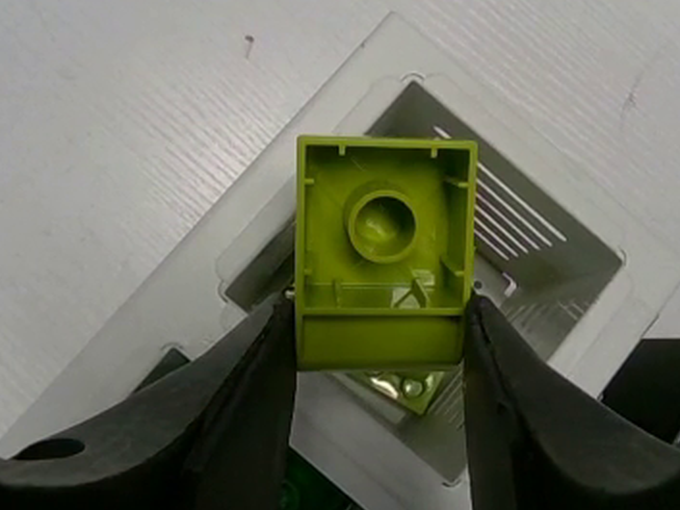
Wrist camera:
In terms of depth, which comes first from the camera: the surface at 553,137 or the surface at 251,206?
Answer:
the surface at 251,206
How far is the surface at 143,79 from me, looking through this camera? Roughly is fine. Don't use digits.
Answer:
three hundred twenty-seven millimetres
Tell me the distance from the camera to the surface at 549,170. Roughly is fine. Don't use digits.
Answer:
one hundred ninety-six millimetres
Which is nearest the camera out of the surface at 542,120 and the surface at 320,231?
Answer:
the surface at 320,231
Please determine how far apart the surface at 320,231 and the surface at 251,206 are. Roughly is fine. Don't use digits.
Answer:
fifty-five millimetres
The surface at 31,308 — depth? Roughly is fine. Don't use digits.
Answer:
three hundred sixteen millimetres
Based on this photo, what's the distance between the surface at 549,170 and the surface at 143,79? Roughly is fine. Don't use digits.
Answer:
one hundred ninety-eight millimetres
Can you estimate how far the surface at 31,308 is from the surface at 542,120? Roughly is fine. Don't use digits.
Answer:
two hundred thirty millimetres
